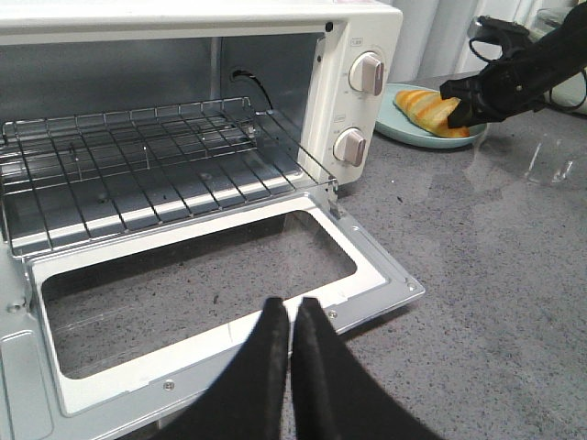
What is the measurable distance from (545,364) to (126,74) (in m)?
0.469

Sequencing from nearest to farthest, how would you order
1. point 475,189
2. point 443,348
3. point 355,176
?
point 443,348 < point 355,176 < point 475,189

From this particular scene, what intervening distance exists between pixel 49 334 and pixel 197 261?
13.6 cm

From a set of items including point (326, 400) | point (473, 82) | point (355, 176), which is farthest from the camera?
point (473, 82)

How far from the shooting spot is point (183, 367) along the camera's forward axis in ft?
0.908

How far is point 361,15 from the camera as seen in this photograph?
36.3 cm

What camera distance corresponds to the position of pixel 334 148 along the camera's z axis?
17.11 inches

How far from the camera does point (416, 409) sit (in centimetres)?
31.0

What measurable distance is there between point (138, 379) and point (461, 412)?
0.214 meters

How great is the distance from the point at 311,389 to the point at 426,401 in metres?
0.278

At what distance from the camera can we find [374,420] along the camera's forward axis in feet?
0.210

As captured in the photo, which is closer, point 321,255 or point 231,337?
point 231,337

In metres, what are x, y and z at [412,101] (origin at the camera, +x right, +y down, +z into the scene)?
(0.183, -0.156, 0.701)

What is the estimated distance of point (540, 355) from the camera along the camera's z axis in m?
0.359

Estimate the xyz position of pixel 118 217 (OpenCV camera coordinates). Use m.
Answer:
(-0.142, 0.013, 0.368)

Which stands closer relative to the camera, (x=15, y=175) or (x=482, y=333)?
(x=482, y=333)

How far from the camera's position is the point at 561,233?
50.0cm

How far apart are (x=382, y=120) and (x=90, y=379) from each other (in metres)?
0.537

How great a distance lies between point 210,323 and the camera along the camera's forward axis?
13.62 inches

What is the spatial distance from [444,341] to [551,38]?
0.366 metres

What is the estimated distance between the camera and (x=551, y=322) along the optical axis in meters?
0.390

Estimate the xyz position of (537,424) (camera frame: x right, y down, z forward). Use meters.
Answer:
(0.165, 0.152, 0.310)

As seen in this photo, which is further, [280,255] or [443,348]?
[280,255]
